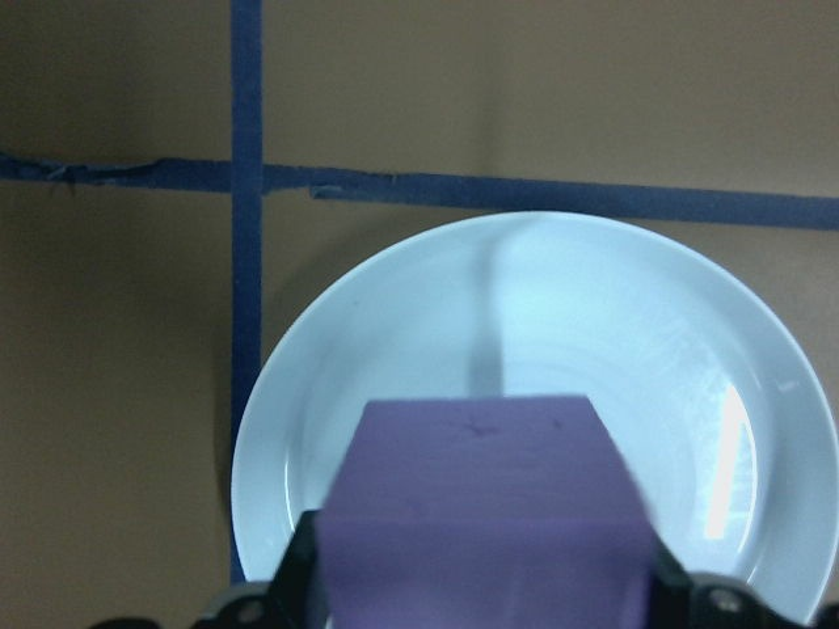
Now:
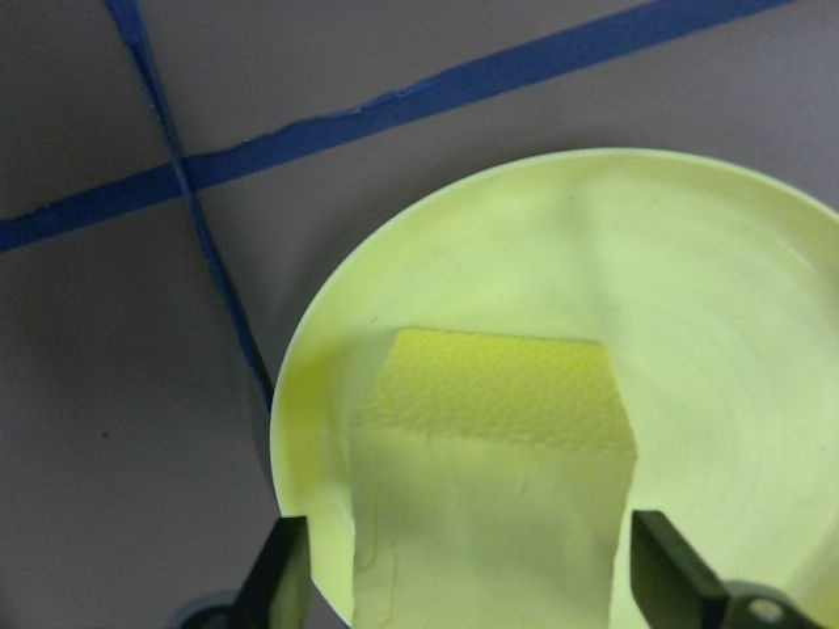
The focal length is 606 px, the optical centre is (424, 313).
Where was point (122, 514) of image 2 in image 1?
out of view
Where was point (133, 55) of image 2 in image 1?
out of view
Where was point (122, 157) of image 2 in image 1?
out of view
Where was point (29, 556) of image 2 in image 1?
out of view
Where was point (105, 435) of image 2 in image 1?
out of view
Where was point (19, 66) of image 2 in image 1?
out of view
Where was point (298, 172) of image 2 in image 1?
out of view
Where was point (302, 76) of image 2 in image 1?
out of view
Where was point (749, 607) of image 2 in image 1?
on the gripper
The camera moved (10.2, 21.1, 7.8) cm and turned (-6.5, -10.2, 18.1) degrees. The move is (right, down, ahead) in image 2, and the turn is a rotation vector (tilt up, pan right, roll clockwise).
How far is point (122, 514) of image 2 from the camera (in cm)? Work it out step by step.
Same point in image 1: out of view, so can't triangulate
Depth by eye ≈ 23.2 cm
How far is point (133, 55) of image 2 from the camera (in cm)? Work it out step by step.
Same point in image 1: out of view, so can't triangulate
Depth by eye ≈ 17.5 cm
